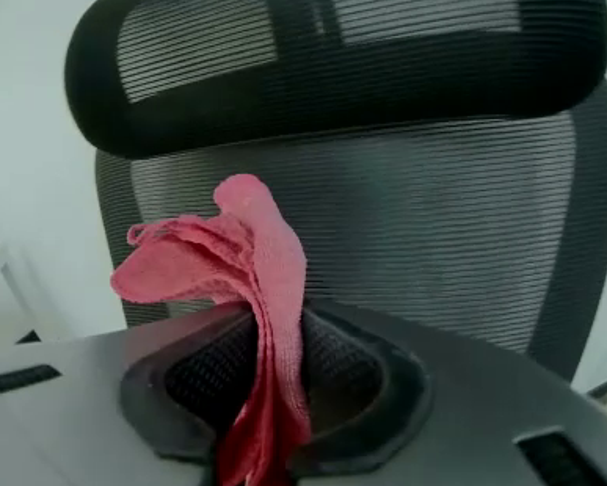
The camera sees the chair at <458, 210> at a depth of 0.15 m.
Comparing the red cloth at <240, 257> with point <361, 115>, the nearer to the camera is the red cloth at <240, 257>.
Of point <319, 317> and point <441, 203>, nearest the camera position is point <319, 317>.
Point <441, 203> and the red cloth at <240, 257> are 0.14 m apart.
The image puts point <140, 49> at a depth of 0.11 m.
